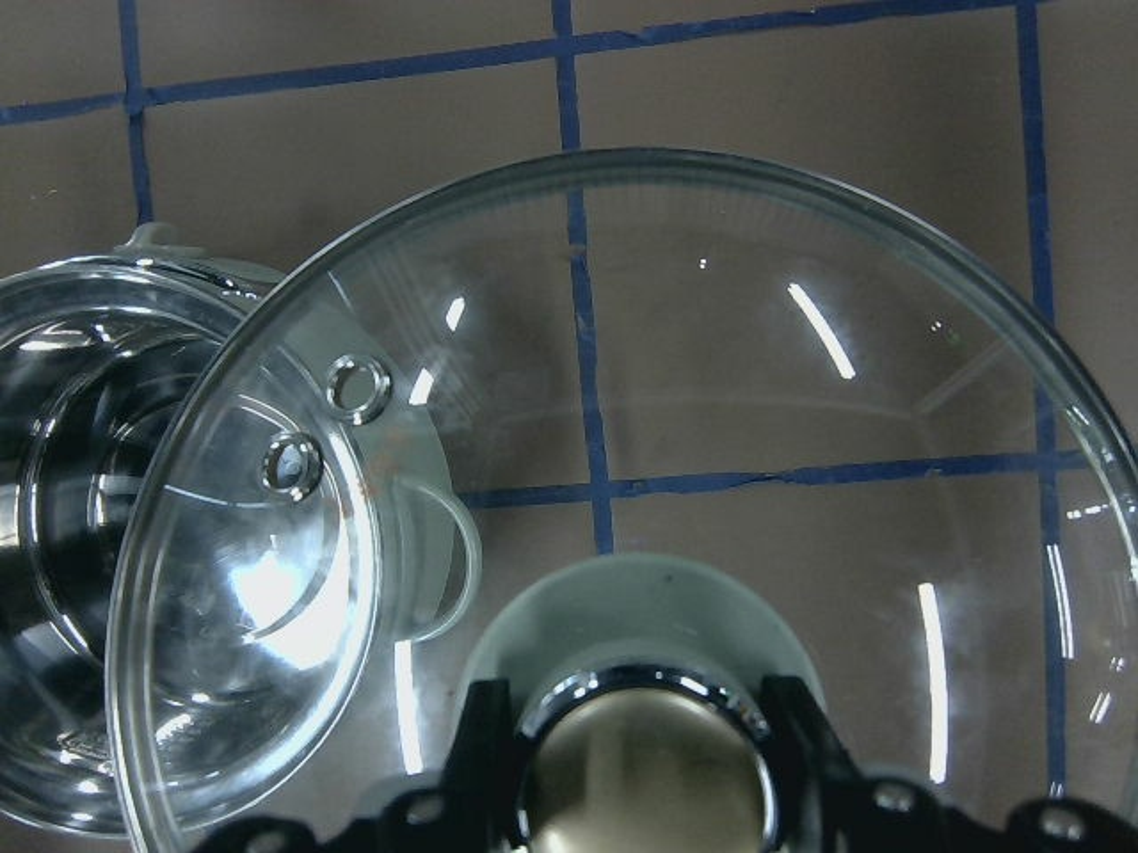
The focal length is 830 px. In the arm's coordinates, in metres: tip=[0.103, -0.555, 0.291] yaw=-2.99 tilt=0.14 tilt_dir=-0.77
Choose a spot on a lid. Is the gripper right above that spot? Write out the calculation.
Lid: at (713, 372)
Going straight down, the gripper lands at: (633, 724)
Error right in the picture: about 0.039 m
Error up in the picture: about 0.085 m
Picture right, in the arm's axes = (cos(yaw), sin(yaw)) = (cos(-2.99), sin(-2.99)) = (-0.989, -0.151)
Picture up, in the arm's axes = (-sin(yaw), cos(yaw)) = (0.151, -0.989)
Move = error right * picture right + error up * picture up = 0.039 * (-0.989, -0.151) + 0.085 * (0.151, -0.989) = (-0.026, -0.090) m
Target = tip + move = (0.103, -0.555) + (-0.026, -0.090) = (0.077, -0.645) m
Distance to move = sqrt((-0.026)^2 + (-0.090)^2) = 0.094 m
Lined up (within 0.02 m)? 0.094 >= 0.02, so no
